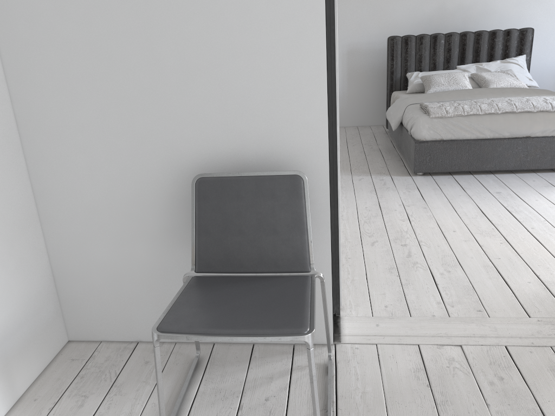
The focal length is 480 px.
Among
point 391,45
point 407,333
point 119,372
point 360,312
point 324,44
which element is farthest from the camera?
point 391,45

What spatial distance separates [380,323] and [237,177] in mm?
978

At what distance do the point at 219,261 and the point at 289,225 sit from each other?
11.5 inches

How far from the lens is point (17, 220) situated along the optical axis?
1851 mm

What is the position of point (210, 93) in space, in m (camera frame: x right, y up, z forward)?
(-0.24, 0.41, 1.74)

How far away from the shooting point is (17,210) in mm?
1852

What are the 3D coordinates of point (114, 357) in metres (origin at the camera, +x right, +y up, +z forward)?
(-0.70, -0.64, 2.04)

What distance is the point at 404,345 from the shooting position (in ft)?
6.58

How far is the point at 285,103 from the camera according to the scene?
1723 millimetres

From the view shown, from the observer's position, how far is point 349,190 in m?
3.99

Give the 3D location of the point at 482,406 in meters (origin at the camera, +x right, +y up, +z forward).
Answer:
(0.71, -0.69, 1.66)

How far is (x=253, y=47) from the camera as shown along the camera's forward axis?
1670 mm

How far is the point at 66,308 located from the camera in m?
2.13

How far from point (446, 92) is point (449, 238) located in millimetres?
2414

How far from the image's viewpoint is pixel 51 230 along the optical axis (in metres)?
2.00

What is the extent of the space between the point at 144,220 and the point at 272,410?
88 cm

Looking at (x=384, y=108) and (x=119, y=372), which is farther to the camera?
(x=384, y=108)

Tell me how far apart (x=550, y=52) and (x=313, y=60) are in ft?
18.9

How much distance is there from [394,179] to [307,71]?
107 inches

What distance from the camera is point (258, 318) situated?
1435 millimetres

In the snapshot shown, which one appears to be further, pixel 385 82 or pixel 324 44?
pixel 385 82

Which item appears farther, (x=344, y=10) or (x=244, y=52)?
(x=344, y=10)

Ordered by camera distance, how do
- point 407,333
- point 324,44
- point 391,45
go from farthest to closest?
point 391,45, point 407,333, point 324,44
